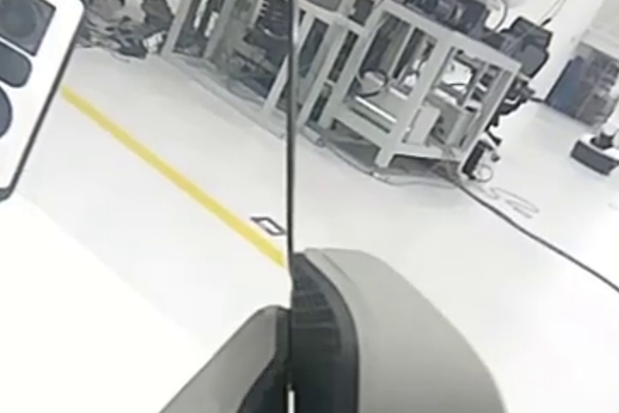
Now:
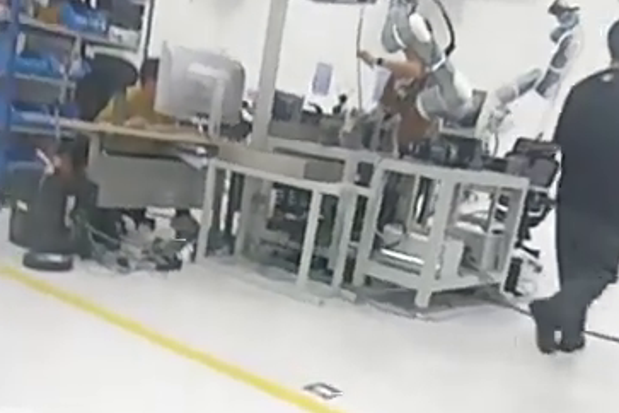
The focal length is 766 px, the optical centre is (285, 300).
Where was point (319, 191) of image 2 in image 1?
[312, 15]
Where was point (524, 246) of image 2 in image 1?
[490, 131]
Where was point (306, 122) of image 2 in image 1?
out of view
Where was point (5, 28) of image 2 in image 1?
out of view
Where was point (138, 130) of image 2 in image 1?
out of view
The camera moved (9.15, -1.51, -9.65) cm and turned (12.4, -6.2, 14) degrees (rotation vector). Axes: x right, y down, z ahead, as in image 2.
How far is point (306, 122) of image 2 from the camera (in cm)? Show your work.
Same point in image 1: out of view, so can't triangulate
Depth by eye ~ 435.5 cm
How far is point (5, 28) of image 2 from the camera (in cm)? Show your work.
Same point in image 1: out of view, so can't triangulate
Depth by eye ~ 475.5 cm
